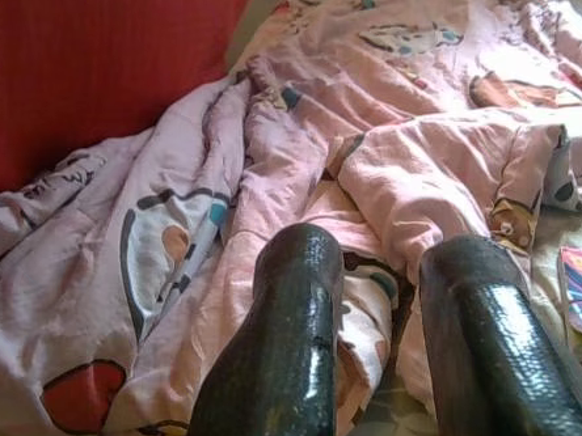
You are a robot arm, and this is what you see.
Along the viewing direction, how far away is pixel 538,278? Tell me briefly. 47.9 cm or so.
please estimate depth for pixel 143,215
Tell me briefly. Estimated at 47.4 cm.
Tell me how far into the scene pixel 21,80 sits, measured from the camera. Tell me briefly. It's about 43.8 cm away.
